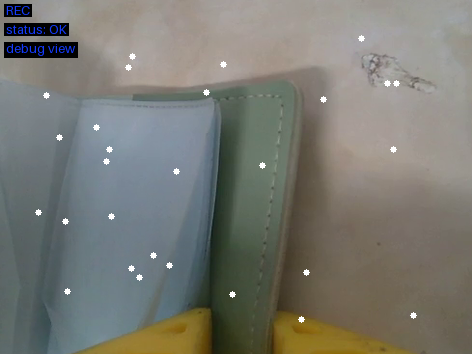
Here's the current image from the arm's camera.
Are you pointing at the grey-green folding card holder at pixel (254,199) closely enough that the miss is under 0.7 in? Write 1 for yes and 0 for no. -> 0
